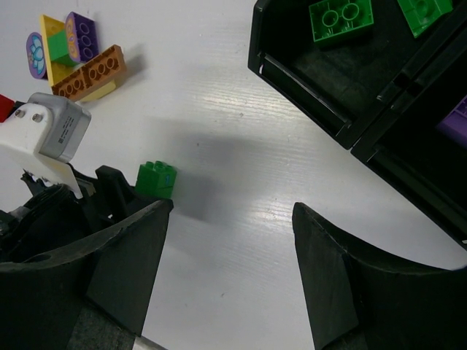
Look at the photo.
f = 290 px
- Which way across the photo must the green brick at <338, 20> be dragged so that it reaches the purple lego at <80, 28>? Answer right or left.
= left
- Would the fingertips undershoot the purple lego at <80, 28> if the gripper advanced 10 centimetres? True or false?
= True
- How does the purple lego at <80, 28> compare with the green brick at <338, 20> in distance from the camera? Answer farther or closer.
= farther
